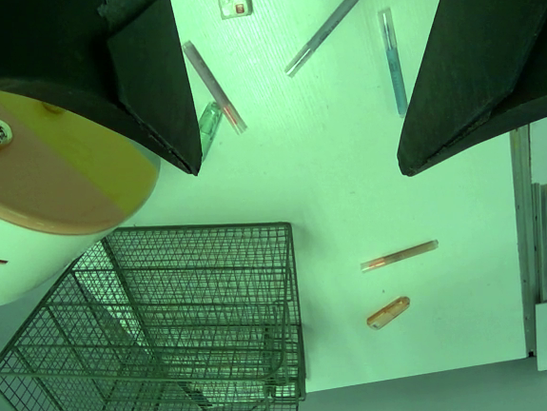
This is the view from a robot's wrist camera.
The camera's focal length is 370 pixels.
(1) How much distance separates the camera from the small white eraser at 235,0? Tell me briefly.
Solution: It's 38.0 centimeters away.
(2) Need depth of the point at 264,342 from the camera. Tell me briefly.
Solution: It's about 65.8 centimeters away.
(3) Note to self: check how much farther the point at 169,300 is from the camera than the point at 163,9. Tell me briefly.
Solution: About 55.8 centimeters.
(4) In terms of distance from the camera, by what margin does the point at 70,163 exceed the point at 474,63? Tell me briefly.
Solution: The point at 70,163 is farther by 22.6 centimeters.
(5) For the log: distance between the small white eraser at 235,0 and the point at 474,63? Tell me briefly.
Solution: The distance is about 35.0 centimeters.
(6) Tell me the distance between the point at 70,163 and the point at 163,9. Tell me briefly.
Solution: ~25.1 centimeters
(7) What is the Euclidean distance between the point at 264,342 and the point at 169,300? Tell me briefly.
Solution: It comes to 18.5 centimeters.
